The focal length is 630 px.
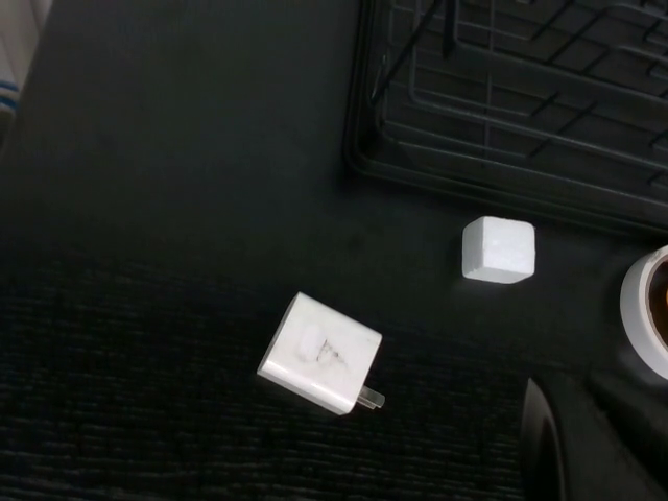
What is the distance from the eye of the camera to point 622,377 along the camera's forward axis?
0.427 metres

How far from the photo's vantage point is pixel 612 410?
0.311 feet

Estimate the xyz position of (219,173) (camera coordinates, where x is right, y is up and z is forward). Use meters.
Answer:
(-0.071, 0.055, 0.405)

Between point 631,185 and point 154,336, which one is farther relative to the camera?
point 631,185

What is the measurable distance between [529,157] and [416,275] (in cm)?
13.0

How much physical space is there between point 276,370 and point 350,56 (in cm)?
24.3

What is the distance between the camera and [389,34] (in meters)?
0.443

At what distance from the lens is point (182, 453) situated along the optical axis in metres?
0.342

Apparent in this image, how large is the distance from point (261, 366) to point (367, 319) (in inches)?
3.13

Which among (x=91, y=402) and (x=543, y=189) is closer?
(x=91, y=402)

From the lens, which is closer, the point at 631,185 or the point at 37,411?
the point at 37,411

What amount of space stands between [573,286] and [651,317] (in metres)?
0.052

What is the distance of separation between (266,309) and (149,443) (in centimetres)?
9.9

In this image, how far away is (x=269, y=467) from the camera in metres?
0.352

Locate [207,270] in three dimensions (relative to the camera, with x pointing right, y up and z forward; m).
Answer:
(-0.074, -0.007, 0.381)

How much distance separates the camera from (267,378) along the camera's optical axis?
0.367 meters

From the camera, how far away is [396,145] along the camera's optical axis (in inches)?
16.28

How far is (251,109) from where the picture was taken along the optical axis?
0.427m

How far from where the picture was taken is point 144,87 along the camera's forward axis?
1.349ft

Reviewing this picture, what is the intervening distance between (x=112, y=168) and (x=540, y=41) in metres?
0.347

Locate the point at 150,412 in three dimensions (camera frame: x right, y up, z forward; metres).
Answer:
(-0.098, -0.084, 0.345)
